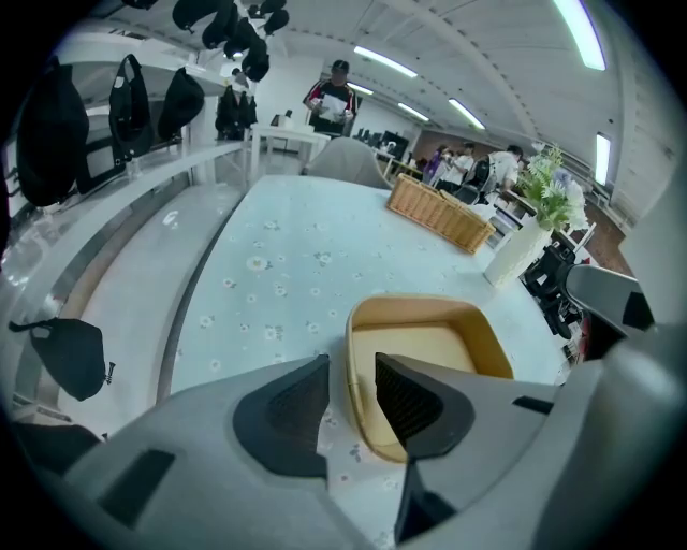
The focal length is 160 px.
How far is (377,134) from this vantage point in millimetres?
3658

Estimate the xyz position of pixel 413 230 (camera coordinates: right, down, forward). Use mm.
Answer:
(160, -110, 373)

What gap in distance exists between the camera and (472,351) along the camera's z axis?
0.481 ft

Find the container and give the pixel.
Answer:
(429, 355)

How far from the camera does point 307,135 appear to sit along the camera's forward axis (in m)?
0.98

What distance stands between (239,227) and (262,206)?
0.07m

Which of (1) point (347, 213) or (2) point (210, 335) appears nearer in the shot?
(2) point (210, 335)

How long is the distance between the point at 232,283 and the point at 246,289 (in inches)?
0.69

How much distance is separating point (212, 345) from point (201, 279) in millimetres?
72

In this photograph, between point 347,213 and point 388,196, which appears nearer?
point 347,213

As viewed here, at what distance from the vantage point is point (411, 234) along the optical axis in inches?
13.79

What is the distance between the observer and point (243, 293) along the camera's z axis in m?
0.14

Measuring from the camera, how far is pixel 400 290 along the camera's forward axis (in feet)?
0.70

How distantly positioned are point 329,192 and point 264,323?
1.159 ft

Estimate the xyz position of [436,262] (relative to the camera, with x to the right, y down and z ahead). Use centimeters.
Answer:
(17.6, -2.6, 30.1)

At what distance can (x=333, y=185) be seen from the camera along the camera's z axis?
43.5cm

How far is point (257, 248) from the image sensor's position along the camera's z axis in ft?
0.61

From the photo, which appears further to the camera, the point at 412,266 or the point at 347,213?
the point at 347,213
